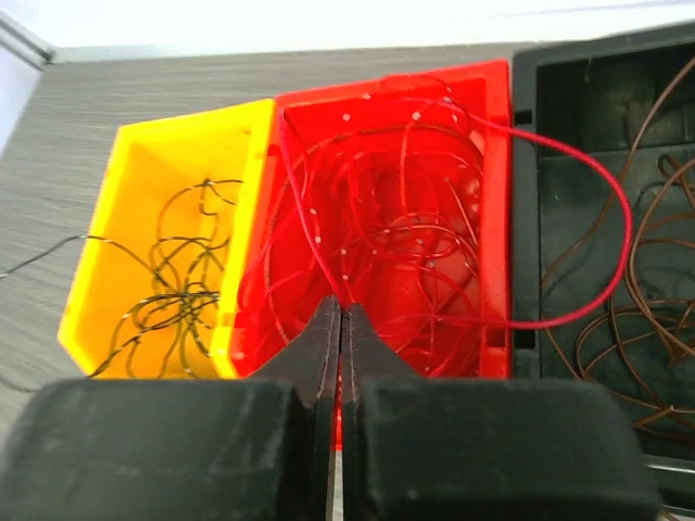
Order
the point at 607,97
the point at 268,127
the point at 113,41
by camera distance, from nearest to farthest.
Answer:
the point at 607,97 → the point at 268,127 → the point at 113,41

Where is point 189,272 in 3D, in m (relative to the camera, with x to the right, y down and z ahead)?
(-0.113, 0.009, 0.301)

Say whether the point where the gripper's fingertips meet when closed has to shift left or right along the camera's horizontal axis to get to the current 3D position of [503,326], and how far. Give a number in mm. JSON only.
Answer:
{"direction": "right", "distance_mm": 57}

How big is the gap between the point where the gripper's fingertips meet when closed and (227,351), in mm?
73

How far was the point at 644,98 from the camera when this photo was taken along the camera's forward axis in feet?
0.603

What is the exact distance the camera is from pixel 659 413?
183mm

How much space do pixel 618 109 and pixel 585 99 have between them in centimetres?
1.8

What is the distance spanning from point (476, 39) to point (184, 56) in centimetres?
27.9

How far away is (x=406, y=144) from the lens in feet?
0.707

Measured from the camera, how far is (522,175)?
0.164 m

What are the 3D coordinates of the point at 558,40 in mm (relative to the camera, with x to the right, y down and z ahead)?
(133, -139, 267)

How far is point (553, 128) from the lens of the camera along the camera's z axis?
20.5cm

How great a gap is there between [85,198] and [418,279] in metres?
0.335

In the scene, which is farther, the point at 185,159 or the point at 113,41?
the point at 113,41

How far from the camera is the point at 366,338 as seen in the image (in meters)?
0.106

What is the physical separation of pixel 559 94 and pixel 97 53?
51.7 cm

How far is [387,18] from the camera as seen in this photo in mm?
326

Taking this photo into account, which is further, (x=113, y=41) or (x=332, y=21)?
(x=113, y=41)

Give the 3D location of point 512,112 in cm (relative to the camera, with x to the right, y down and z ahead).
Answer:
(6.7, -6.1, 17.5)

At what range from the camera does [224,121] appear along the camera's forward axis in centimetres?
24.4

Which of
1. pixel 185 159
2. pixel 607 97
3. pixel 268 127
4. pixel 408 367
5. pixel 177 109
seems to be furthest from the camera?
pixel 177 109

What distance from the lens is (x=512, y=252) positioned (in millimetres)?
158

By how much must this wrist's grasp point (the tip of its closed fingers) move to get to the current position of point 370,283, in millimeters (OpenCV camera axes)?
(16, -4, 108)

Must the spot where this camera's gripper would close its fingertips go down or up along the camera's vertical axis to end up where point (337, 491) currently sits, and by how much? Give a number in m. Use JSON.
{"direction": "down", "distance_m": 0.108}

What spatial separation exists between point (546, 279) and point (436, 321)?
6.1 cm

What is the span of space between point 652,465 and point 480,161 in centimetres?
14.5
